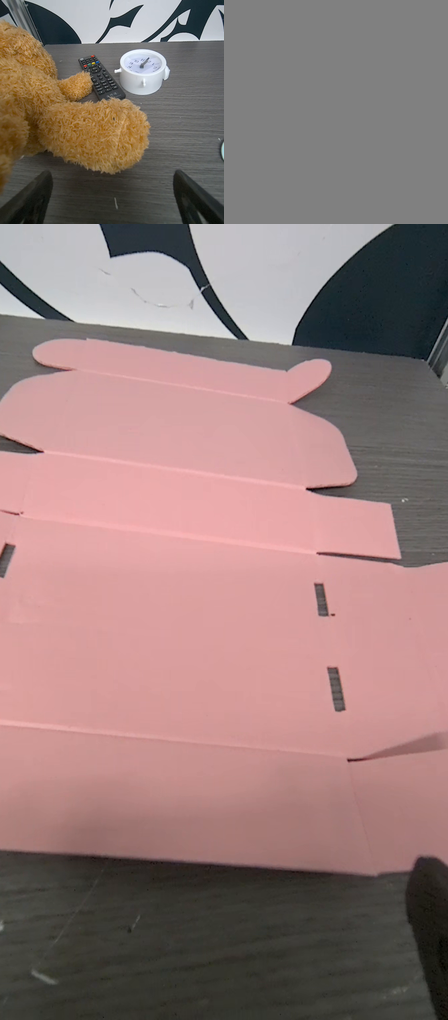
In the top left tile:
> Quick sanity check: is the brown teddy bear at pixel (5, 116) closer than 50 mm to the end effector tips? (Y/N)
N
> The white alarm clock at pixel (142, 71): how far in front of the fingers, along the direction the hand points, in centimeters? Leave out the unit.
17.1
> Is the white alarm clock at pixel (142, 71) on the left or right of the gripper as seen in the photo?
right
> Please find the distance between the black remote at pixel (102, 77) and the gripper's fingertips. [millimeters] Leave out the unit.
191
